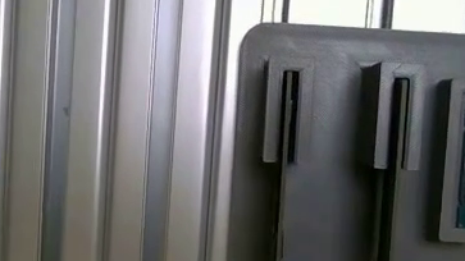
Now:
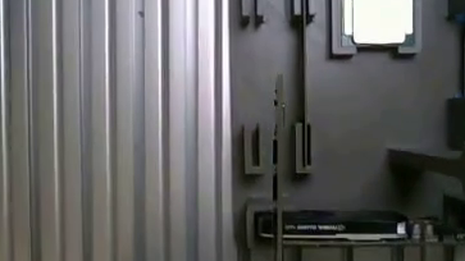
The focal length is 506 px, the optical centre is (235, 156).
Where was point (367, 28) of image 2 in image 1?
out of view
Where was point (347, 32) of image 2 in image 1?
out of view
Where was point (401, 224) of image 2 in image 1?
out of view
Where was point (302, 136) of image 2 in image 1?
out of view
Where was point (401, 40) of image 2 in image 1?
out of view
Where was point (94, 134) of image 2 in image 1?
out of view
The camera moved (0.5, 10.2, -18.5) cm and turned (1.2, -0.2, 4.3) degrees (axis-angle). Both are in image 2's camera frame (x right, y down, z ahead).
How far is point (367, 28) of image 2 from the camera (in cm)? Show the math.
In image 1: out of view, so can't triangulate
Depth ≈ 35.9 cm
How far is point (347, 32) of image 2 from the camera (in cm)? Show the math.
In image 1: out of view, so can't triangulate
Depth ≈ 36.1 cm
